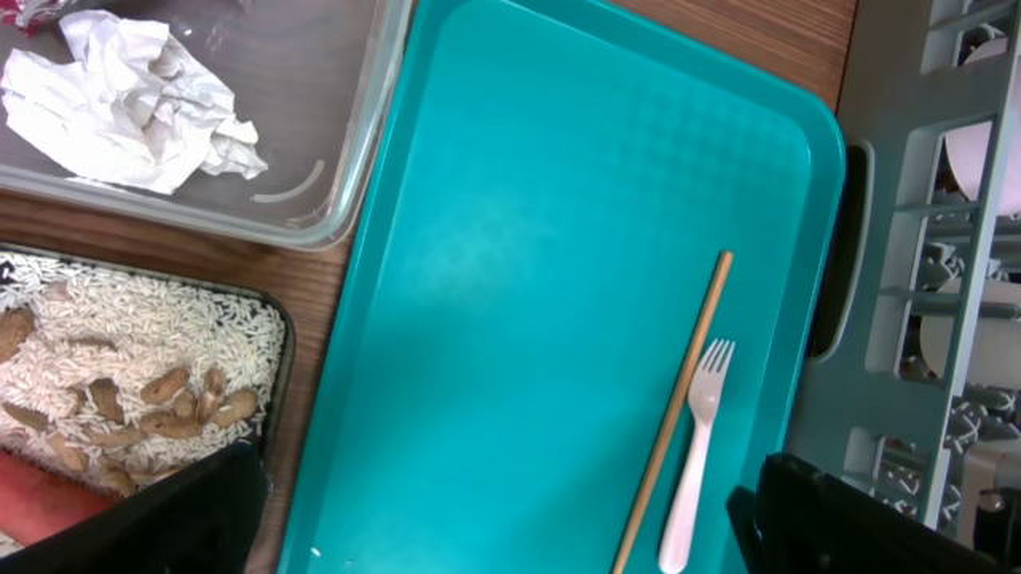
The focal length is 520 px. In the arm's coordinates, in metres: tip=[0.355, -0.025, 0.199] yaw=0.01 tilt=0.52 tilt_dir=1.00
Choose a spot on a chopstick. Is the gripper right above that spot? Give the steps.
Chopstick: pixel (681, 385)
Going straight down, the gripper lands at: (401, 337)
Gap right in the image ~ 0.179 m
Gap up in the image ~ -0.036 m
Image right, in the arm's axes = (cos(yaw), sin(yaw)) = (cos(0.01), sin(0.01)) = (1.000, 0.010)
Image up, in the arm's axes = (-sin(yaw), cos(yaw)) = (-0.010, 1.000)
Move = gap right * image right + gap up * image up = 0.179 * (1.000, 0.010) + (-0.036) * (-0.010, 1.000) = (0.179, -0.034) m
Target = tip + move = (0.355, -0.025) + (0.179, -0.034) = (0.534, -0.059) m
Length of the move = sqrt(0.179**2 + (-0.034)**2) = 0.182 m
Lined up (within 0.02 m)? 0.182 >= 0.02, so no
